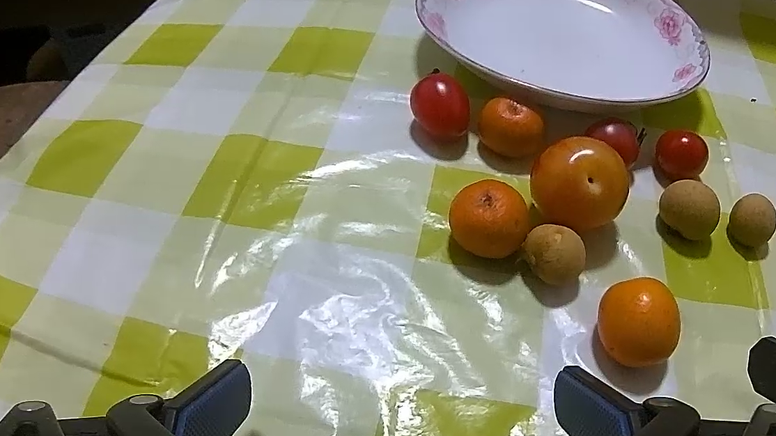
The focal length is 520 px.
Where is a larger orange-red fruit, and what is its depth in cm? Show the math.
Location: (579, 179)
Edges: (561, 140), (598, 226)
Span in the image = √((598 − 561)² + (226 − 140)²) = 94 px
Actual span ≈ 4.0 cm
Distance = focal length × actual span ÷ span in the image = 520 × 4.0 ÷ 94 = 22.1 cm
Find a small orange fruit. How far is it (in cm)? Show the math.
Location: (490, 219)
Edges: (448, 218), (529, 218)
Span in the image = 529 − 448 = 81 px
Actual span ≈ 3.3 cm
Distance = focal length × actual span ÷ span in the image = 520 × 3.3 ÷ 81 = 21.2 cm
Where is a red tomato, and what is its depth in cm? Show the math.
Location: (439, 103)
Edges: (421, 79), (462, 135)
Span in the image = √((462 − 421)² + (135 − 79)²) = 69 px
Actual span ≈ 3.5 cm
Distance = focal length × actual span ÷ span in the image = 520 × 3.5 ÷ 69 = 26.4 cm
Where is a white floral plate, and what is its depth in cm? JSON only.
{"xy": [567, 30], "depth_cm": 31.9}
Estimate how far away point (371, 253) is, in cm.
22.4
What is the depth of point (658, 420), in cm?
8.7
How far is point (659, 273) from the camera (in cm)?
21.7
